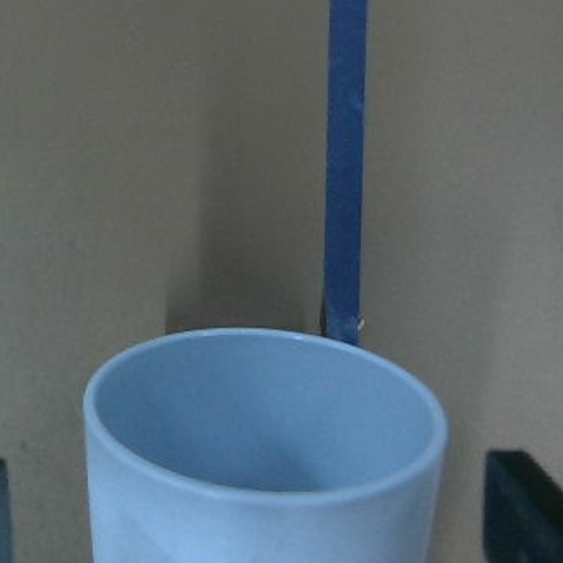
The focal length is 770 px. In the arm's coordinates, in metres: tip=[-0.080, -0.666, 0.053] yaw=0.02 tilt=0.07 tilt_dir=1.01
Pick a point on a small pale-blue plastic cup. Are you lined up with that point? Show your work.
Small pale-blue plastic cup: pixel (259, 457)
Going straight down, the gripper lands at: (240, 469)
Error right in the image ≈ 0.009 m
Error up in the image ≈ -0.013 m
Image right, in the arm's axes = (cos(yaw), sin(yaw)) = (cos(0.02), sin(0.02)) = (1.000, 0.020)
Image up, in the arm's axes = (-sin(yaw), cos(yaw)) = (-0.020, 1.000)
Move = error right × image right + error up × image up = 0.009 × (1.000, 0.020) + (-0.013) × (-0.020, 1.000) = (0.009, -0.013) m
New position = tip + move = (-0.080, -0.666) + (0.009, -0.013) = (-0.071, -0.679) m
Distance to move = √(0.009² + (-0.013)²) = 0.016 m
Lined up (within 0.02 m)? 0.016 < 0.02, so yes
